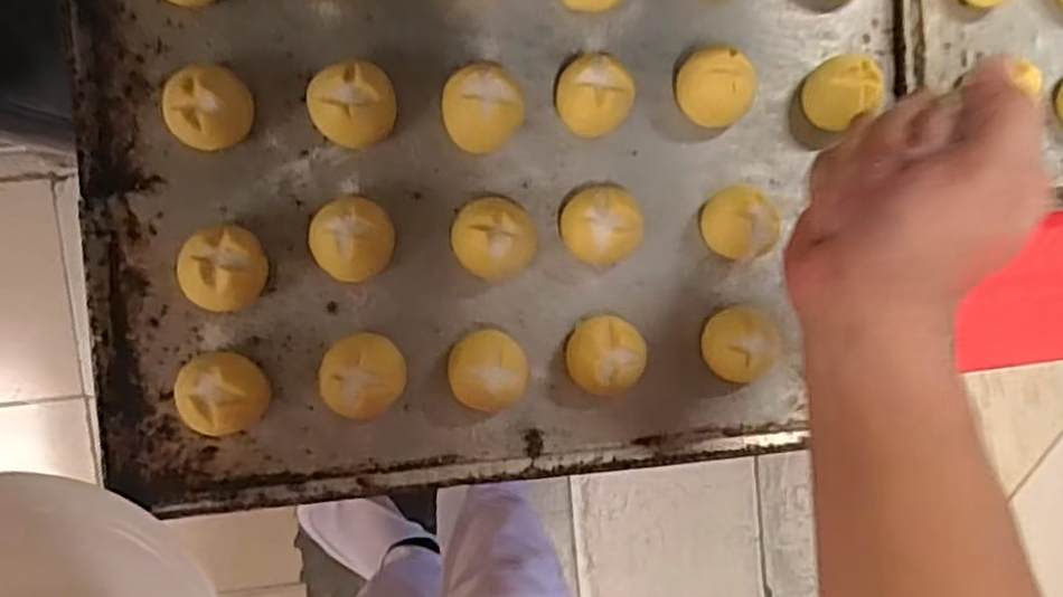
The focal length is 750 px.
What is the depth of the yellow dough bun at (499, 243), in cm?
39.2
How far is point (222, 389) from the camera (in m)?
0.355
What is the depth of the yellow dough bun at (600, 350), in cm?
39.9
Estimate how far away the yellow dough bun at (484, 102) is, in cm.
38.7
